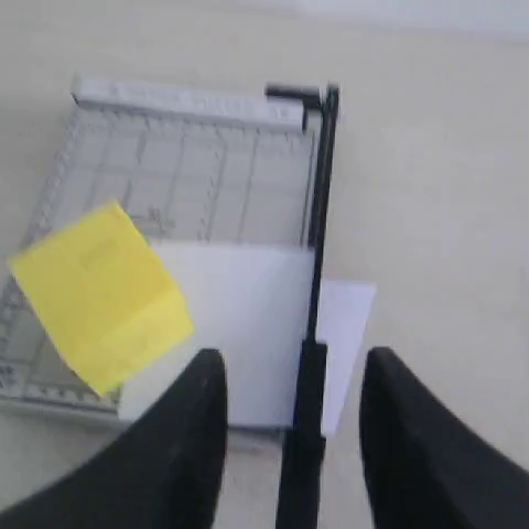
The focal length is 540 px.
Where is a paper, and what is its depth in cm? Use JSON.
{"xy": [107, 303], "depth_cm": 26.2}
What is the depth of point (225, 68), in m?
0.47
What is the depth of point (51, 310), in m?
0.26
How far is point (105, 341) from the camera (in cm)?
25.8
